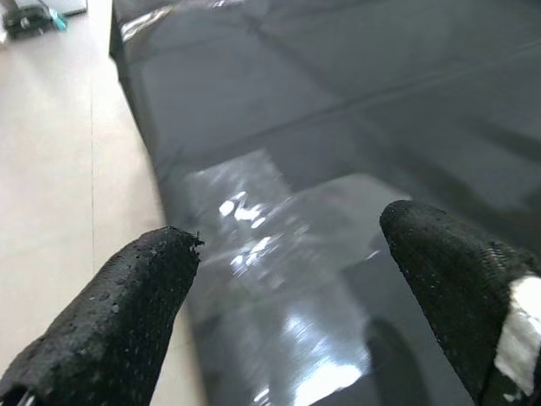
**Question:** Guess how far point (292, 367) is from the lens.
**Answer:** About 14.7 centimeters from the camera.

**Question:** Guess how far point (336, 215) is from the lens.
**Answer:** About 20.1 centimeters from the camera.

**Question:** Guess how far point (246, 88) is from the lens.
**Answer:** About 32.1 centimeters from the camera.

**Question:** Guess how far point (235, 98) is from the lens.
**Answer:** About 31.1 centimeters from the camera.

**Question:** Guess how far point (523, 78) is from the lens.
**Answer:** About 27.2 centimeters from the camera.

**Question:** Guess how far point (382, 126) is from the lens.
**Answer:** About 25.4 centimeters from the camera.

